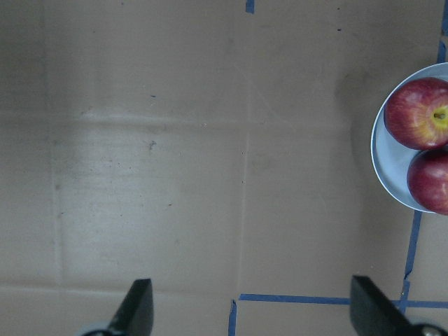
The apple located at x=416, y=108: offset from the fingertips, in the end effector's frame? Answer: right 0.186 meters; up 0.103 meters; forward 0.187 meters
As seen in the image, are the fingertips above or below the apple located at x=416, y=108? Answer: below
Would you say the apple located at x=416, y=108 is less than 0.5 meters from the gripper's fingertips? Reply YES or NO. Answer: YES
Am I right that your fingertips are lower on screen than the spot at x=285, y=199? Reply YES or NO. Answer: YES
